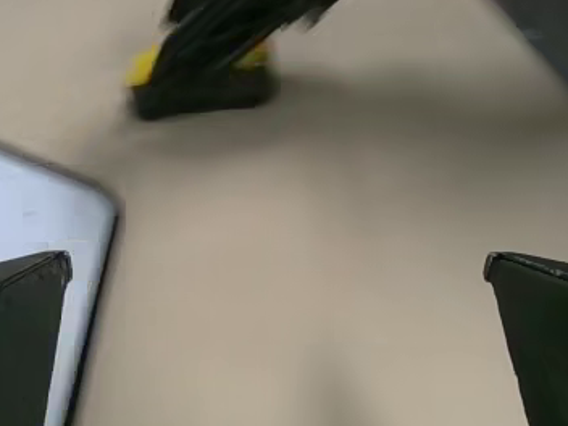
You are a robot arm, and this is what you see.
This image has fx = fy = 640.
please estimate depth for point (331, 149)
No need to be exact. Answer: About 26 centimetres
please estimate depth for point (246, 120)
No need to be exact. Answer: About 28 centimetres
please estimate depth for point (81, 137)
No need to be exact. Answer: About 29 centimetres
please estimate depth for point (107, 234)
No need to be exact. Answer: About 23 centimetres
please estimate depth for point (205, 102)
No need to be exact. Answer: About 29 centimetres
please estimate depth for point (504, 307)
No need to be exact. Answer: About 10 centimetres
